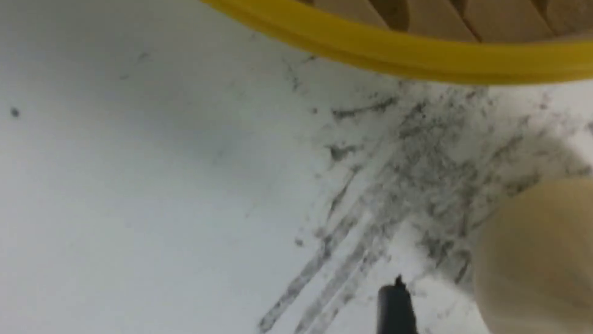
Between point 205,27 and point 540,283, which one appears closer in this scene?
point 540,283

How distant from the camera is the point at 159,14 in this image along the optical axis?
0.539ft

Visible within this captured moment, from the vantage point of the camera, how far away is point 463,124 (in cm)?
15.9

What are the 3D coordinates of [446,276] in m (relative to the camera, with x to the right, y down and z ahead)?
(0.045, 0.033, 0.166)

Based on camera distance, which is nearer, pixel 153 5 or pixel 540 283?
pixel 540 283

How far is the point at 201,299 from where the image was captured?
0.577 ft

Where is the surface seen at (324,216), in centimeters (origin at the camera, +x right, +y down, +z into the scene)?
(0.9, 1.5, 16.7)

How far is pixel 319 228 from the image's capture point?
168 mm

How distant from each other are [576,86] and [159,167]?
4.83 inches

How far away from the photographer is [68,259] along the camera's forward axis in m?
0.18

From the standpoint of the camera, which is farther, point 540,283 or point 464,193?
point 464,193

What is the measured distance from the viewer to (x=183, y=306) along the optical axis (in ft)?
0.58

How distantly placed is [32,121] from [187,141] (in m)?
0.05

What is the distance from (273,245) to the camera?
0.560 ft

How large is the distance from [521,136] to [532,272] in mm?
44

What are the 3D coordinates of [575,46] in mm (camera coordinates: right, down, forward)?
(47, -20, 94)

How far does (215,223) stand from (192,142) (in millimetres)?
26

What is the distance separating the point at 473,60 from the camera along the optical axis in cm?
9.5

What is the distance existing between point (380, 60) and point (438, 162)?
0.235 ft

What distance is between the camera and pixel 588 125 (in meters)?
0.16
